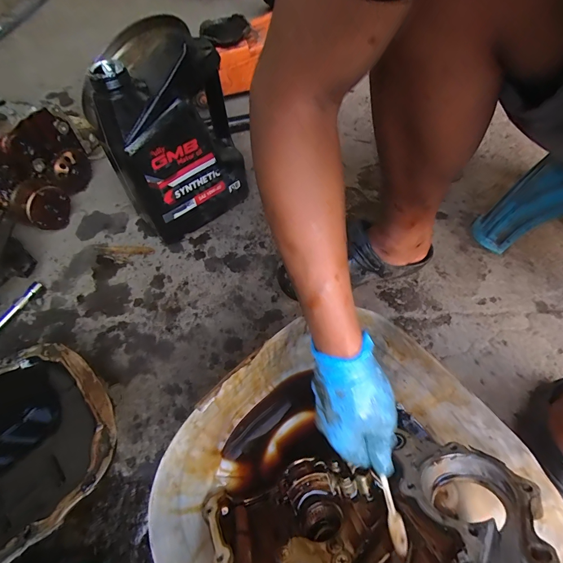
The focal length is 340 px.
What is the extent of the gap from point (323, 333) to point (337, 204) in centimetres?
11.4

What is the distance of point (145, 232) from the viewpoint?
63.7cm

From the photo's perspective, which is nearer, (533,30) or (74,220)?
(533,30)

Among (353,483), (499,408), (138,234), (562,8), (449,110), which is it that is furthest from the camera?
(138,234)

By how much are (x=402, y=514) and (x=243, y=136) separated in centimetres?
78.6

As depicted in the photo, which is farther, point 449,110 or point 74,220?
point 74,220

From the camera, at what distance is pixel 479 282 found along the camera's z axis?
57.5 cm

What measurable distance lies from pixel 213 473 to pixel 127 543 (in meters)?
0.128

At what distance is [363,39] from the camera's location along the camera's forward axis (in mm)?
219

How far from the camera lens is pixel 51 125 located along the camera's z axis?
638mm

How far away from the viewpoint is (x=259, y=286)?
0.582 metres

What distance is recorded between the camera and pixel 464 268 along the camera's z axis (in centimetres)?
59.2

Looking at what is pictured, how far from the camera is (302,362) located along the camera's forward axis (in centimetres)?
48.3

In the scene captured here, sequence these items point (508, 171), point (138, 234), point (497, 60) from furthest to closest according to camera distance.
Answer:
point (508, 171)
point (138, 234)
point (497, 60)

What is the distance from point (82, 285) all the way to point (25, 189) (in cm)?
18.8

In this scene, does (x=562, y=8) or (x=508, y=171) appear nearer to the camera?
(x=562, y=8)

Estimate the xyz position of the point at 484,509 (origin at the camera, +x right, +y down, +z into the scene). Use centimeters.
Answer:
(21.7, 24.3, 36.4)

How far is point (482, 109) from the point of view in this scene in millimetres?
294

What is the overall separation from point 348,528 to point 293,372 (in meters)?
0.199

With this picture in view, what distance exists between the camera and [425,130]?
1.010 feet

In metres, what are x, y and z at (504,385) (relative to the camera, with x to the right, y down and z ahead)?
(0.317, 0.148, 0.483)

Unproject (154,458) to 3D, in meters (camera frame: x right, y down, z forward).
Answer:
(-0.161, 0.224, 0.431)

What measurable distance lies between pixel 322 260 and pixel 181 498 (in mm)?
280
